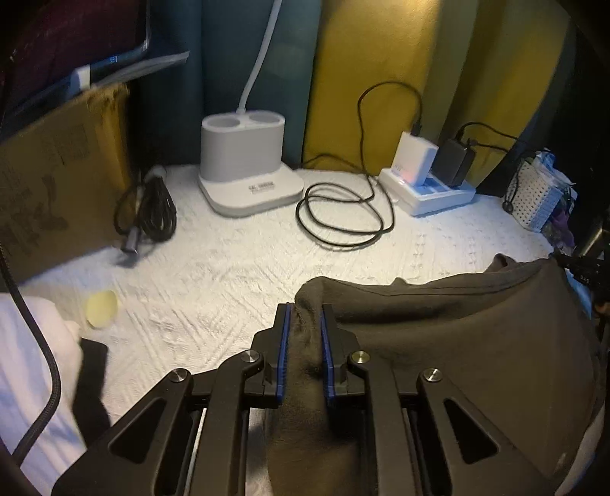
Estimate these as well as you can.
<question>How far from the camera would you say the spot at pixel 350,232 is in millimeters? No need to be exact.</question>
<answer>219 mm</answer>
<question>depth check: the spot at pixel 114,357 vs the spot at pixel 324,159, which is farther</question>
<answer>the spot at pixel 324,159</answer>
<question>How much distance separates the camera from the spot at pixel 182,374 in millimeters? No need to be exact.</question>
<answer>66 mm</answer>
